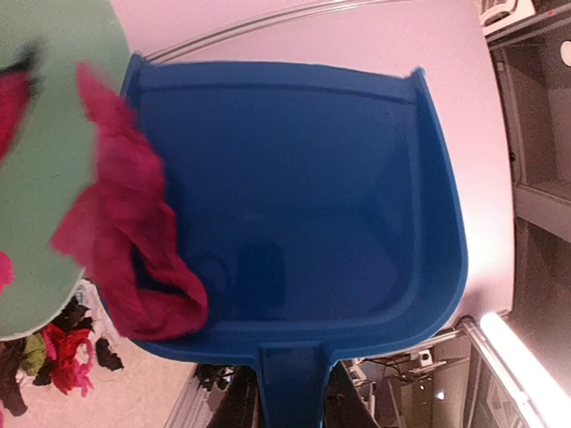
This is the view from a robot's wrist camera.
**Question:** What's nearer the camera in this picture, pixel <308, 215> or pixel <94, 46>?
**Answer:** Pixel <308, 215>

**Question:** Depth of pixel <310, 367> from the viewer?
**Answer:** 0.075 metres

**Question:** So how far away from us is pixel <194, 326> in this picture?
**Answer:** 0.090 metres

